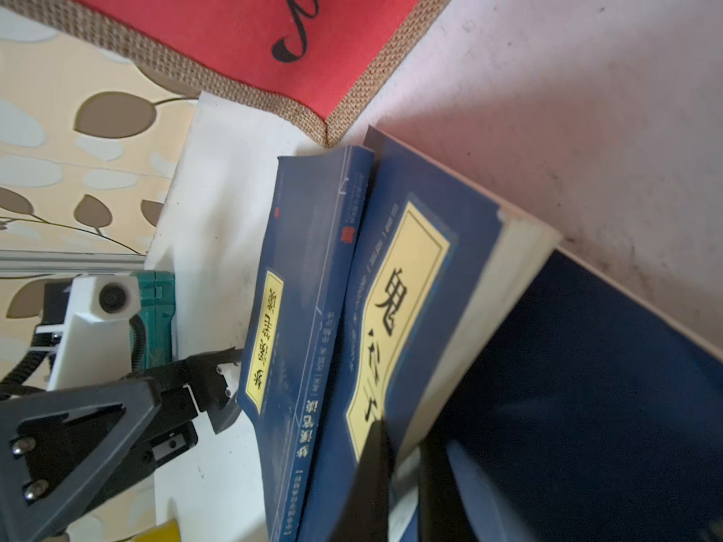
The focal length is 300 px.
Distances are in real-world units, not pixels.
d(pixel (x=167, y=158), pixel (x=706, y=140)) ... 68.8 centimeters
camera-to-pixel (x=212, y=141) distance ... 40.3 centimeters
camera range to pixel (x=248, y=159) ... 31.2 centimeters
pixel (x=706, y=140) vs pixel (x=167, y=158) farther ... pixel (x=167, y=158)
depth of pixel (x=290, y=396) ... 16.3 centimeters
pixel (x=478, y=28)/pixel (x=36, y=508) closer to camera ... pixel (x=478, y=28)
Euclidean distance pixel (x=478, y=28) to pixel (x=248, y=159) ... 24.8 centimeters
est. distance pixel (x=212, y=141) to pixel (x=290, y=396) ... 35.4 centimeters
